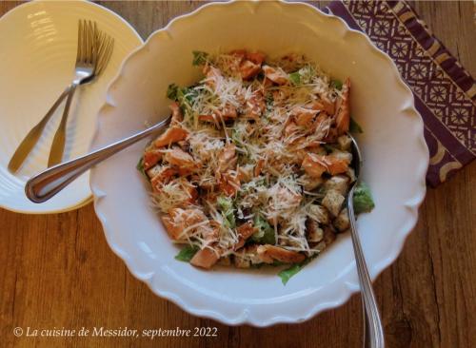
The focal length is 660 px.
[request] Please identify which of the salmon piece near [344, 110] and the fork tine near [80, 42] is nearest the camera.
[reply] The salmon piece.
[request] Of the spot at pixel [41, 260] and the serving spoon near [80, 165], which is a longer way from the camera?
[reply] The spot at pixel [41, 260].
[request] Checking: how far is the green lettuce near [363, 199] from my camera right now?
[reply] ~64.3 cm.
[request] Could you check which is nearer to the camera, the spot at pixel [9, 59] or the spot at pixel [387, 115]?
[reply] The spot at pixel [387, 115].
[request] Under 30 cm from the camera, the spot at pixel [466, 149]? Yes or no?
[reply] No.
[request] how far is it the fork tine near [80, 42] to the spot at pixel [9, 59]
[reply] ~8.6 cm.
